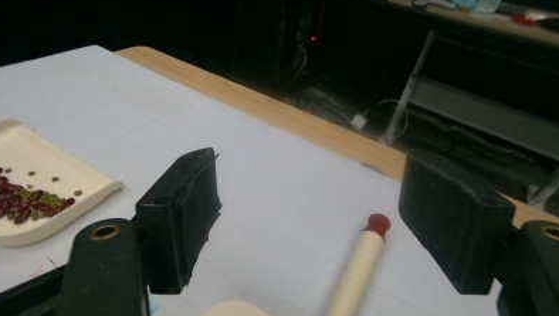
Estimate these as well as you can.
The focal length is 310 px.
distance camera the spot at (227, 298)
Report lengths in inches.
Roughly 9.4 inches.
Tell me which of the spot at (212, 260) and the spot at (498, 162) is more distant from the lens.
The spot at (498, 162).
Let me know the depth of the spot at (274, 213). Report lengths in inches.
Roughly 12.3 inches.
